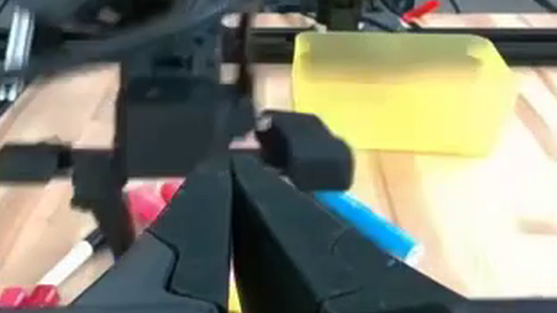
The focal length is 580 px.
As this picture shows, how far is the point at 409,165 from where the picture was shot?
52.3 centimetres

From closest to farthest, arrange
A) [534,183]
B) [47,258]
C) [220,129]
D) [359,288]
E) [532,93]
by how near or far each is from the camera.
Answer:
1. [359,288]
2. [220,129]
3. [47,258]
4. [534,183]
5. [532,93]

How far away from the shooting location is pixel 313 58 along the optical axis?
23.53 inches

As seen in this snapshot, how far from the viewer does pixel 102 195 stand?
288mm

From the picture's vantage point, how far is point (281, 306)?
0.078 metres

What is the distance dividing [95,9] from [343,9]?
0.469 metres

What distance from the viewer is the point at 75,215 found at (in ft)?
1.457

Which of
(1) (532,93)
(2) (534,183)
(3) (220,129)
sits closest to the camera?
(3) (220,129)

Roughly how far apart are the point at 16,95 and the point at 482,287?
47.0cm

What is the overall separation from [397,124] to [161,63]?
11.30 inches

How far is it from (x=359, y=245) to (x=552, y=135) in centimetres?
54.8

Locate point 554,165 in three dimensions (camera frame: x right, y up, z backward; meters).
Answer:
(0.225, -0.005, -0.529)

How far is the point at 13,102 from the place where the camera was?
596mm

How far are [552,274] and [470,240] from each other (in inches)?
2.03

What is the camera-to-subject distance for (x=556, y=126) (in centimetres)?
58.6

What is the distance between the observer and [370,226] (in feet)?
1.405

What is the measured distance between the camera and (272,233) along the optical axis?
0.257 feet

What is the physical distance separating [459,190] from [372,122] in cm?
8.8

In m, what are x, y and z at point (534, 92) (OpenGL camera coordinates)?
(0.260, 0.069, -0.644)

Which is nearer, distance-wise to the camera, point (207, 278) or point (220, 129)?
point (207, 278)

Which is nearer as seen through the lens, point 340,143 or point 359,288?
point 359,288

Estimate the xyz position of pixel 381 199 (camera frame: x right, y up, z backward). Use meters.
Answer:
(0.077, -0.032, -0.479)

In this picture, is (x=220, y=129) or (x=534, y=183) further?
(x=534, y=183)
